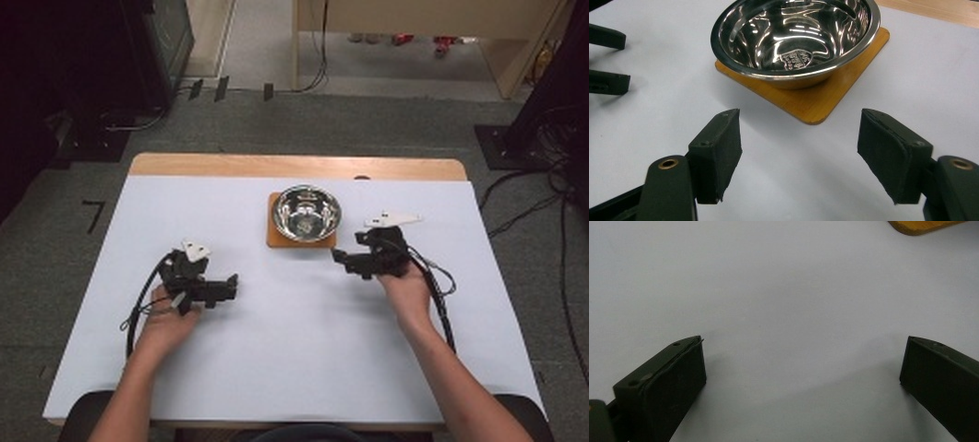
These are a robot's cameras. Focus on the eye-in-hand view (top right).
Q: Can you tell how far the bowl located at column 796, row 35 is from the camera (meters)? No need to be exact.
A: Maybe 0.21 meters.
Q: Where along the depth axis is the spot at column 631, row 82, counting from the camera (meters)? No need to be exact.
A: Depth: 0.23 meters.
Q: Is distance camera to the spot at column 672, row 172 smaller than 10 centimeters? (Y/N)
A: Y.
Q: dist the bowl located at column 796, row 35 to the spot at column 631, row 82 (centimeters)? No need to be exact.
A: Approximately 20 centimeters.
